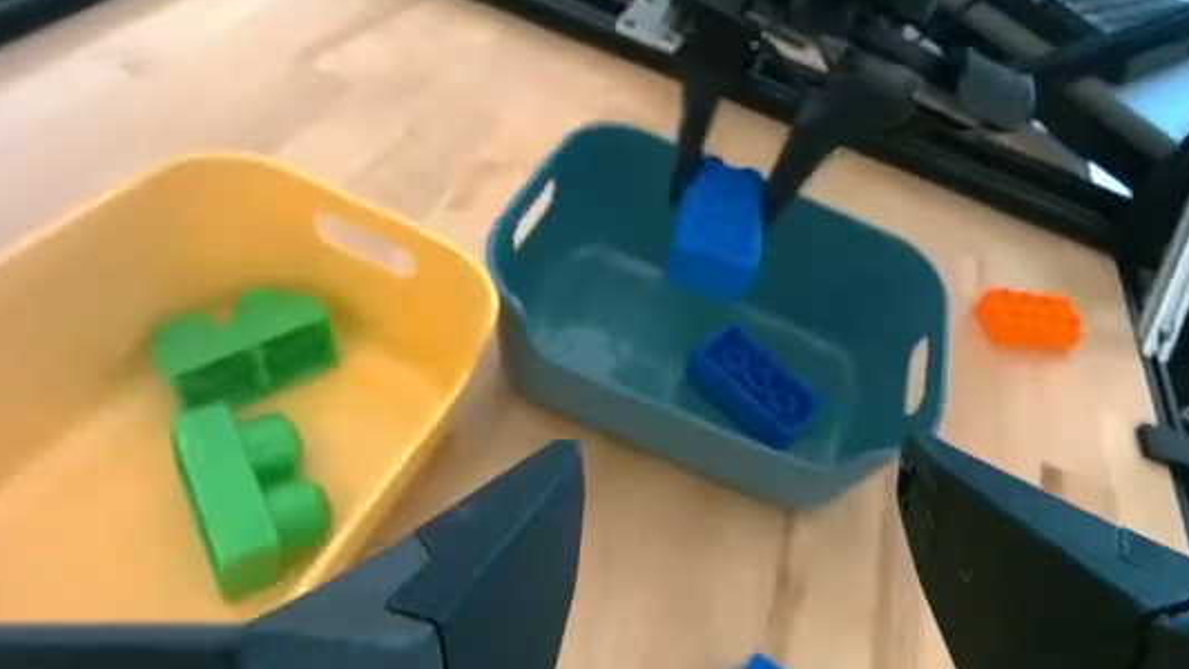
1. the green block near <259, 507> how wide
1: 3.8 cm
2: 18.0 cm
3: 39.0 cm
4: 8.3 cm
1: 3.8 cm
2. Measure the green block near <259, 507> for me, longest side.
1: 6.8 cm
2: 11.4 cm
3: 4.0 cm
1: 6.8 cm
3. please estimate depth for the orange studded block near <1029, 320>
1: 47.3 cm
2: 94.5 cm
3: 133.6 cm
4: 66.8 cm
1: 47.3 cm
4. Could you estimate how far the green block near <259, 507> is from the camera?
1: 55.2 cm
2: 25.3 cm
2: 25.3 cm
